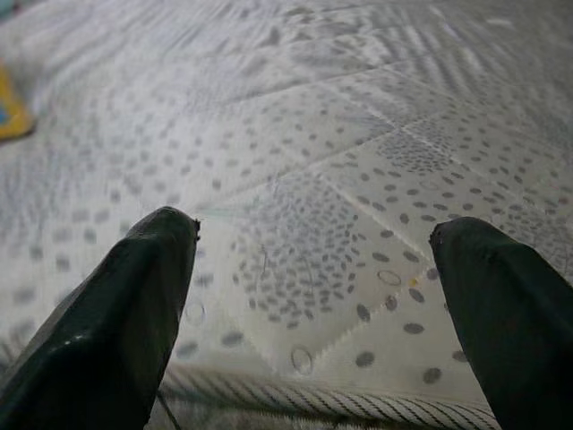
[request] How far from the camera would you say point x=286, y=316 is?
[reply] Approximately 16.0 cm.
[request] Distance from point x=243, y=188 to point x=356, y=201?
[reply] Approximately 7.0 cm.
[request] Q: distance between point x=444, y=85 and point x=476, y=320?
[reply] Approximately 35.8 cm.
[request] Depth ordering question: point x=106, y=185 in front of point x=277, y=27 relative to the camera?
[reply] Yes.
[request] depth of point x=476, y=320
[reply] Approximately 8.1 cm.
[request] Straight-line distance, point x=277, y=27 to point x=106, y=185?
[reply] Approximately 35.2 cm.
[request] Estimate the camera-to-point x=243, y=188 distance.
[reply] Approximately 22.3 cm.
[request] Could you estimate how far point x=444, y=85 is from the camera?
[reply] Approximately 37.9 cm.
